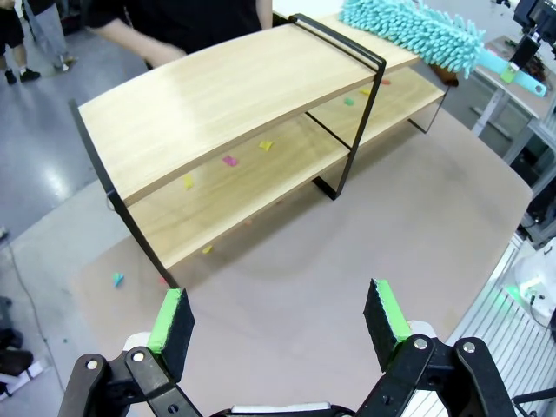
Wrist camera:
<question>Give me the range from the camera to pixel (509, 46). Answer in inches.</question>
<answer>66.3 inches</answer>
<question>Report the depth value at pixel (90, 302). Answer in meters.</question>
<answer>0.554 meters</answer>
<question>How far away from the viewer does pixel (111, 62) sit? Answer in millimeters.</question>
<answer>2440 millimeters</answer>
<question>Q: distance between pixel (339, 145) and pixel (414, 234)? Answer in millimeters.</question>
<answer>284 millimeters</answer>
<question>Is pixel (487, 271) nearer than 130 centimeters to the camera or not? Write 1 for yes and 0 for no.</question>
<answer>1</answer>
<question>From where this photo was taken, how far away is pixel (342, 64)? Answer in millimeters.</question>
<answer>438 millimeters</answer>
